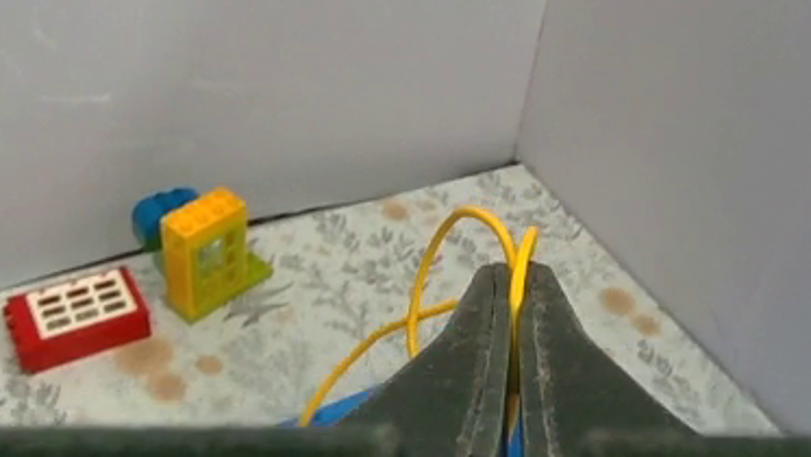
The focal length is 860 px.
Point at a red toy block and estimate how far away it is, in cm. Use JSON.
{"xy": [61, 323], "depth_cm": 69.0}
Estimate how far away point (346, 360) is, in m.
0.711
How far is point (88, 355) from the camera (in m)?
0.707
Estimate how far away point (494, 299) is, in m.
0.122
